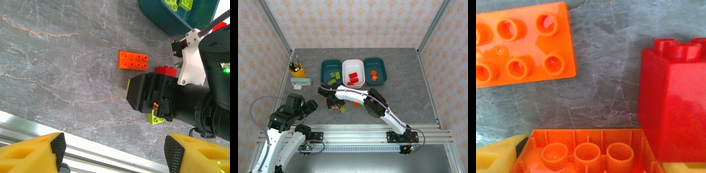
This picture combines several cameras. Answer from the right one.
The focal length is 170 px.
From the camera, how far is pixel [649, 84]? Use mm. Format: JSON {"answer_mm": 69}
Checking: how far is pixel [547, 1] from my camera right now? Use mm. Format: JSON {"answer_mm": 73}
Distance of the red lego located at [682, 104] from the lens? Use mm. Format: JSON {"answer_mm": 55}
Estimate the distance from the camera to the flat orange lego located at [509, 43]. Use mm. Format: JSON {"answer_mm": 70}
